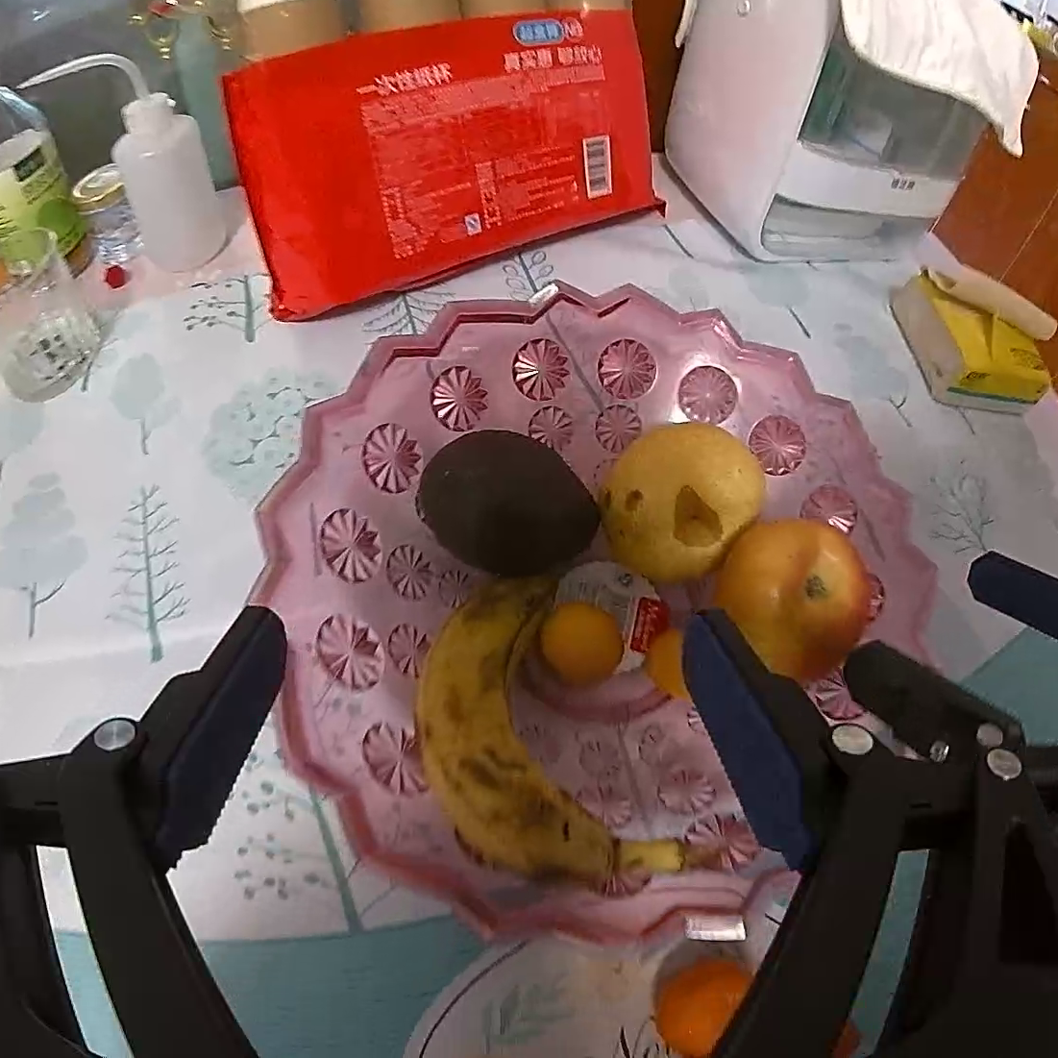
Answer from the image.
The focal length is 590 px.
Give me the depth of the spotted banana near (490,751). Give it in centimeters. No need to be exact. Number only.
17
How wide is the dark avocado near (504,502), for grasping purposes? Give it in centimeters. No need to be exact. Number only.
7
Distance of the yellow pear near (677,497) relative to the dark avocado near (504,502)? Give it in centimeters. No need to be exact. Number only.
7
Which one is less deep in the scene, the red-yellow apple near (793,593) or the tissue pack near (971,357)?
red-yellow apple
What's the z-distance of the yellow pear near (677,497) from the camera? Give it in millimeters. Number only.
229
